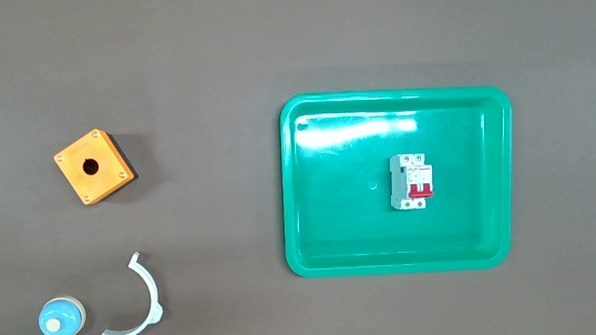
What's the actual width across the green tray? [centimetres] Answer in JSON. -> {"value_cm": 33.5}
Not the pixel distance, the real one: how far is the green tray at (394,95) from the circuit breaker at (410,182)? [centimetres] Answer in JSON. -> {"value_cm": 13.1}
